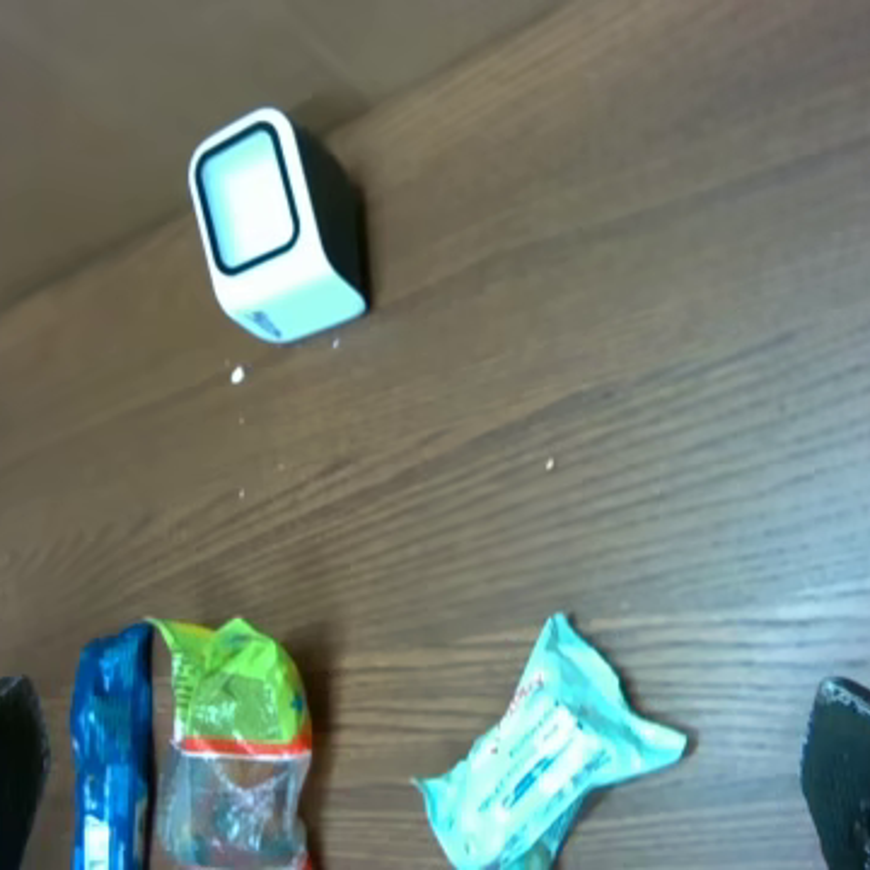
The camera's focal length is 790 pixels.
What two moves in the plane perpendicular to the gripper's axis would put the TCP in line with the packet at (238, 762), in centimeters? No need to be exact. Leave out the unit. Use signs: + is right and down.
-10, 27
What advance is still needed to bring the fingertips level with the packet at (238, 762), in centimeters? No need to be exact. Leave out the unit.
24
